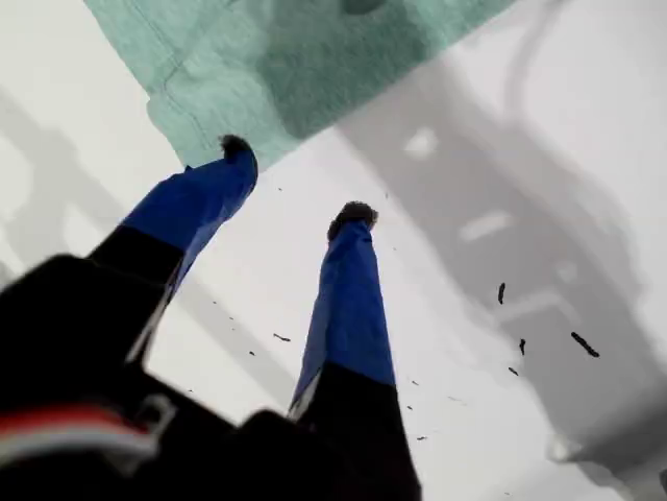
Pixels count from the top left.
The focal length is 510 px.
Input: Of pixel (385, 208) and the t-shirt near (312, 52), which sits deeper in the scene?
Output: Pixel (385, 208)
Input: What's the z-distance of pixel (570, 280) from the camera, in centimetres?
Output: 19.9 cm
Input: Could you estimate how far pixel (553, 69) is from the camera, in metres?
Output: 0.160 m
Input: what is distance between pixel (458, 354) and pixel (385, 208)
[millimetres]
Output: 83 mm
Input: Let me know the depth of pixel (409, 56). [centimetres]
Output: 17.3 cm
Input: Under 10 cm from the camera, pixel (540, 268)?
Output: No
